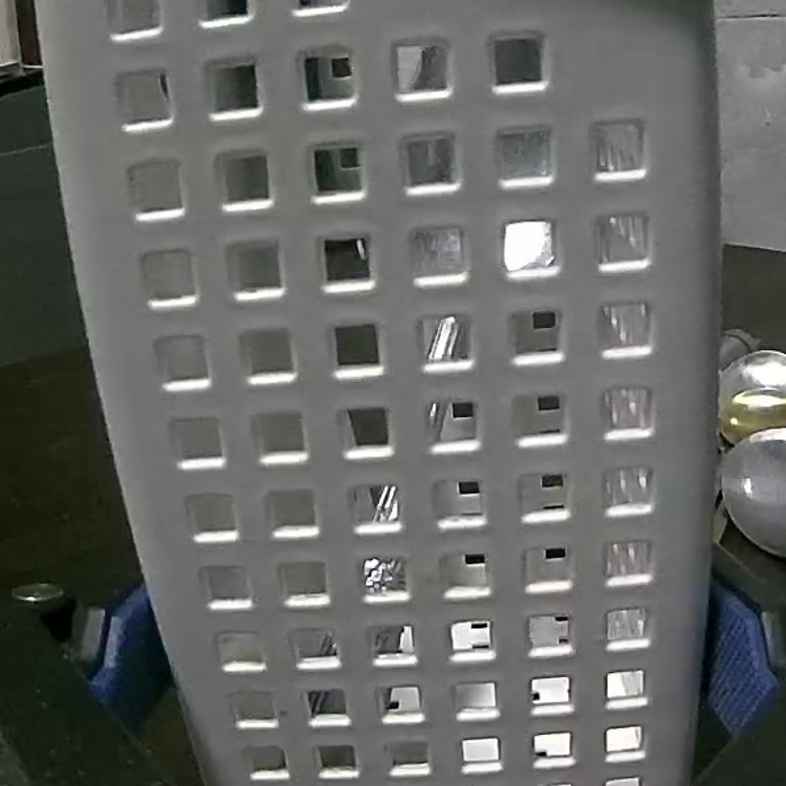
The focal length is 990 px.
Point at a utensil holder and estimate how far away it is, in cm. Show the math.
Location: (400, 264)
Edge pixels: (79, 281), (718, 295)
Span in the image = sqrt((718 - 79)**2 + (295 - 281)**2) = 639 px
Actual span ~ 5.9 cm
Depth = focal length * actual span / span in the image = 990 * 5.9 / 639 = 9.1 cm
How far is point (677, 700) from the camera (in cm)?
9.8
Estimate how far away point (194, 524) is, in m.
0.095
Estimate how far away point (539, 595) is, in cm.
9.7
